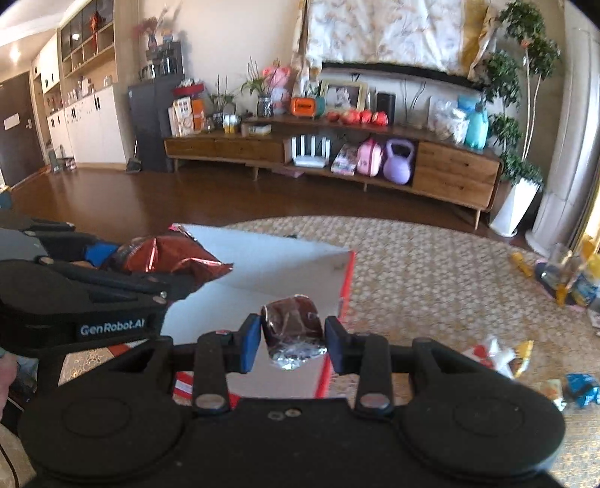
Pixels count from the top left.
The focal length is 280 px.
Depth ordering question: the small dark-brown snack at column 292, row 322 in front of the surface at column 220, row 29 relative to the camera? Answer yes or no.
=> Yes
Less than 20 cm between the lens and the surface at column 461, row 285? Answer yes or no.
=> No
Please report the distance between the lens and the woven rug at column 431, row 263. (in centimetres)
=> 48.7 cm
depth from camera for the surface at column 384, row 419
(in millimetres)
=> 51 mm
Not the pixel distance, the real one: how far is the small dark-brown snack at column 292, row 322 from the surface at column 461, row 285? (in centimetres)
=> 42.5 cm
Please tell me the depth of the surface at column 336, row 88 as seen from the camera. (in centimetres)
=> 166.8 cm
